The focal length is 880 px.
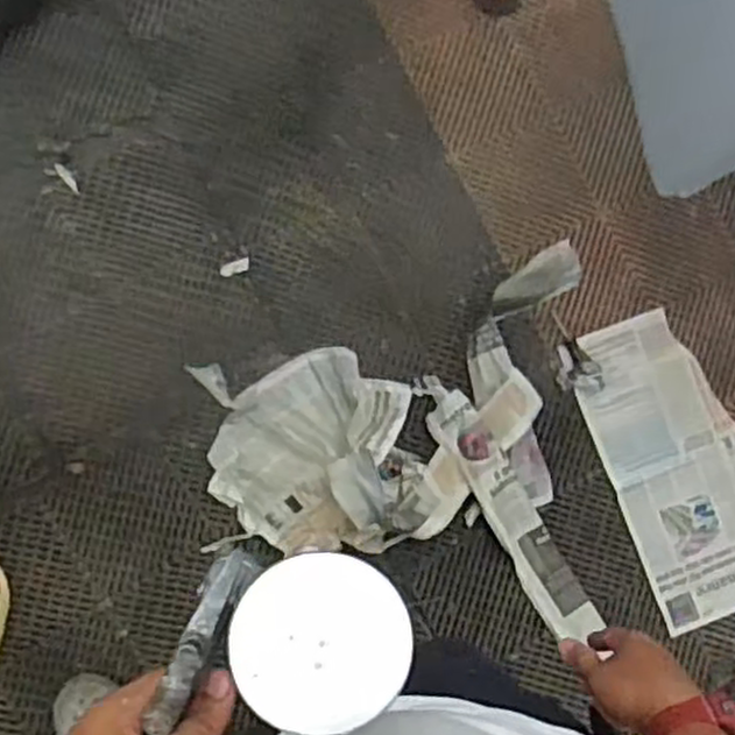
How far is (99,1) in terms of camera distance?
5.350 ft

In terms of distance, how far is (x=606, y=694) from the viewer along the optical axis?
639mm

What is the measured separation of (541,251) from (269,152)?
1.639 ft

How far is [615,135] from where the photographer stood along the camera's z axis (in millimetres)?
1635

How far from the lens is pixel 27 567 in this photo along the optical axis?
1412mm

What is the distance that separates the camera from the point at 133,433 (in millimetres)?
1461

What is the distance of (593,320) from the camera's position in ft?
5.103

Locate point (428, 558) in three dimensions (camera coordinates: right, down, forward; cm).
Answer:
(10.3, 32.3, 142.9)

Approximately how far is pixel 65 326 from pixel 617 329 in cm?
93.0

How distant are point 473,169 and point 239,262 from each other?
439 mm

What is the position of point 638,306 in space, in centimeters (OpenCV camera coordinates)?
(48.7, -10.0, 157.2)

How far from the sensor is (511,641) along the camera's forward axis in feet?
4.671

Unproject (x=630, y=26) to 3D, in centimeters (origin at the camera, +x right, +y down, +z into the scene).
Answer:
(35.3, -44.1, 122.4)

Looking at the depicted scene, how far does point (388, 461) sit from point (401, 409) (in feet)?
0.286

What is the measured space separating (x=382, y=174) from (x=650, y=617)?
2.944 ft

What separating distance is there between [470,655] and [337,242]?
0.909 metres

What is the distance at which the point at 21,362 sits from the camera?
1.465m

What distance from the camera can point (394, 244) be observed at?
1.566 metres
